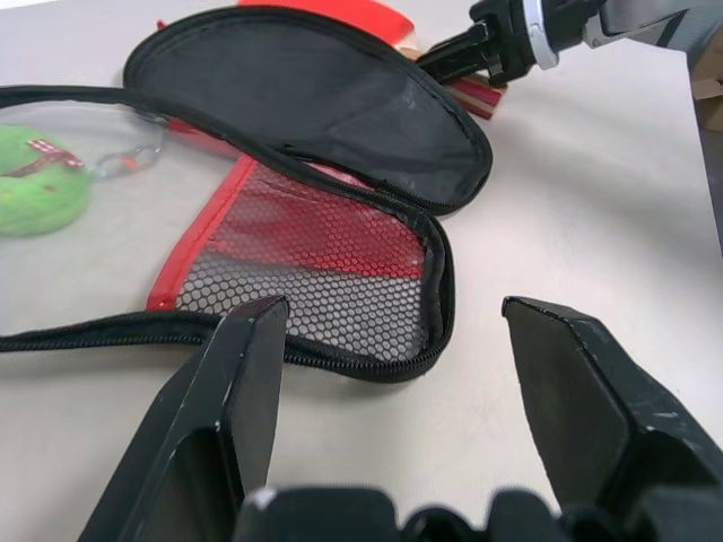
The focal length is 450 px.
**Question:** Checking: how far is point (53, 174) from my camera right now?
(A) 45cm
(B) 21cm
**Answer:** (B)

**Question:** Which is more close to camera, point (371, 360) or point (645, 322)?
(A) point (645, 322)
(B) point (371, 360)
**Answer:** (B)

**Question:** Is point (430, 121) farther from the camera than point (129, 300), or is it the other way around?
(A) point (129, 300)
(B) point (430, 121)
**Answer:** (B)

